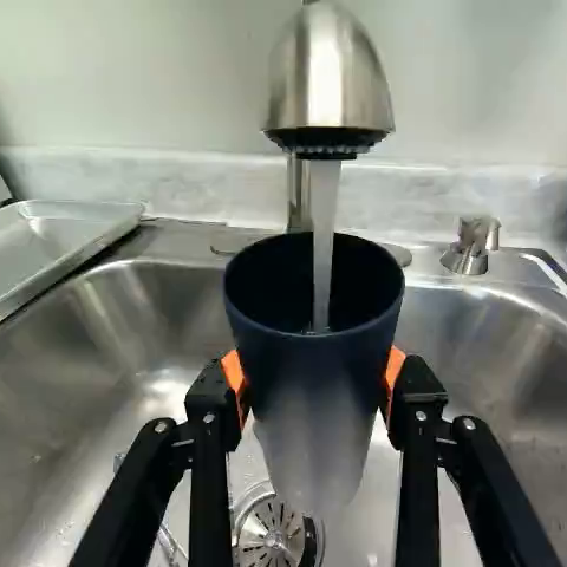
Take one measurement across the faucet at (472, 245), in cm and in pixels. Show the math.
Physical size ≈ 6.7 cm
Opposite edges: (459, 273), (486, 217)
Apparent size = √((486 − 459)² + (273 − 217)²) = 62 px
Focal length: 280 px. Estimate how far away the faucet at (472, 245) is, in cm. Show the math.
Distance = focal length × physical size ÷ apparent size = 280 × 6.7 ÷ 62 = 30.3 cm
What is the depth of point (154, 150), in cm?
41.9
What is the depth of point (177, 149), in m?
0.42
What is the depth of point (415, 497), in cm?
9.1
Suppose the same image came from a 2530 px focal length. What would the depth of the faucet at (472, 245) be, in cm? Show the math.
Distance = focal length × physical size ÷ apparent size = 2530 × 6.7 ÷ 62 = 273.4 cm
